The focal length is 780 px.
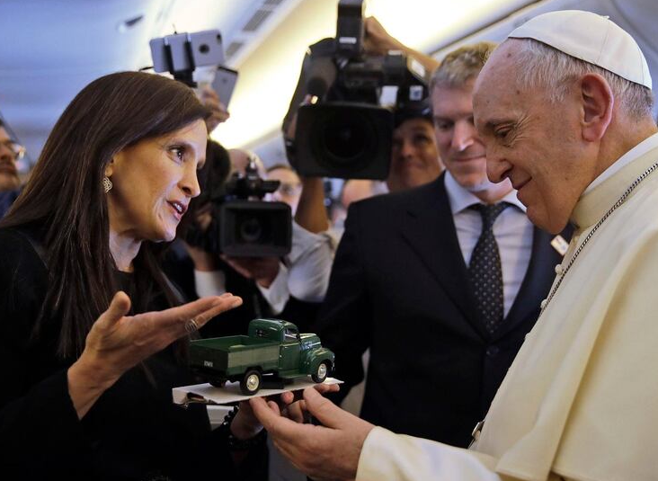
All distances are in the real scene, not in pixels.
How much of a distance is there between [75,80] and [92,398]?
22.9 feet

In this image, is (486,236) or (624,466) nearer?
(624,466)

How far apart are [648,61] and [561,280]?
2.44 m

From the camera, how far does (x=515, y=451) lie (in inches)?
60.6

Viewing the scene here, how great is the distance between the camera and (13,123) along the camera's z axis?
33.3ft

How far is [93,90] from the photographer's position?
6.54 ft

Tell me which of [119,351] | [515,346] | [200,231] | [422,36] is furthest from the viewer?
[422,36]

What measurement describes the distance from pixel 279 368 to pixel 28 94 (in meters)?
7.60

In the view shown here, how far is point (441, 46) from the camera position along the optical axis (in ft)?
17.7

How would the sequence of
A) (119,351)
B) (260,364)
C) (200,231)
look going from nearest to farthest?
(119,351) → (260,364) → (200,231)

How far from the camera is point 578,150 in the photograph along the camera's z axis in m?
1.79

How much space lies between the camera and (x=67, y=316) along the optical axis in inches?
68.4

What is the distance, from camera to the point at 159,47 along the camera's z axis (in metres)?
3.01

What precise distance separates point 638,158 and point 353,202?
4.65 ft

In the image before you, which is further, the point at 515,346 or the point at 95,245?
the point at 515,346

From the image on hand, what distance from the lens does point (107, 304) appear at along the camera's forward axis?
6.07 ft

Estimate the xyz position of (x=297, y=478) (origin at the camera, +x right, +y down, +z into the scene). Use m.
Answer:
(-0.12, 0.92, 3.00)

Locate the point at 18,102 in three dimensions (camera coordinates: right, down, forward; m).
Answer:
(-3.51, -1.57, 8.76)

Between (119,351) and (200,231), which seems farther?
(200,231)

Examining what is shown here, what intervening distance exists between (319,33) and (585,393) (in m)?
5.10

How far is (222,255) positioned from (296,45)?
382cm

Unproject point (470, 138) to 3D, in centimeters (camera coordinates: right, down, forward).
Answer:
(50, -36, 274)

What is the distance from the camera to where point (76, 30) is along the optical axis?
6154 mm
